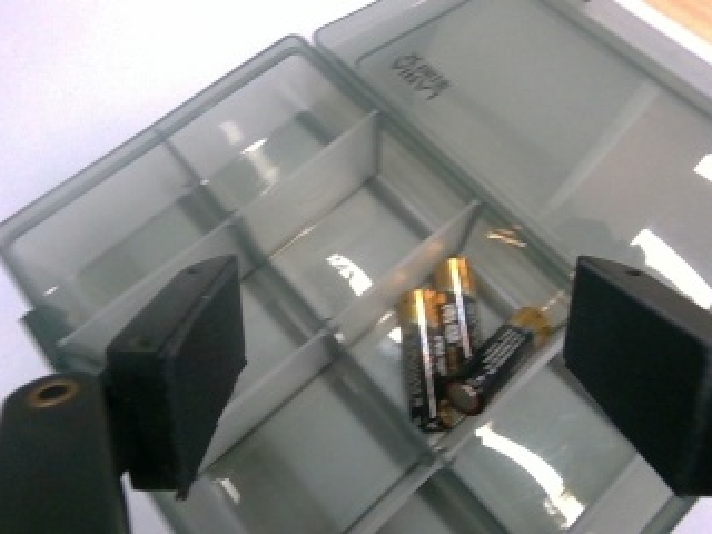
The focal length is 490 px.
Find out if the surface at (439,99) is farther than 50 centimetres from the camera
Yes or no?
No

Find out if the surface at (78,181) is farther than 9 centimetres from the camera
Yes or no?
Yes

Find out if the surface at (383,414) is farther than 40 centimetres from the camera
Yes or no?
No

Find out if the surface at (526,399) is farther than 8 centimetres from the camera
Yes or no?
Yes

Find out if the surface at (127,285) is farther than 9 centimetres from the camera
Yes or no?
Yes

Find out if the surface at (470,345) is farther than 25 centimetres from the camera
Yes or no?
No

The surface at (56,292) is how far from the camera? Report lengths in centimeters. Tell me briefly.
19.0 centimetres or so.

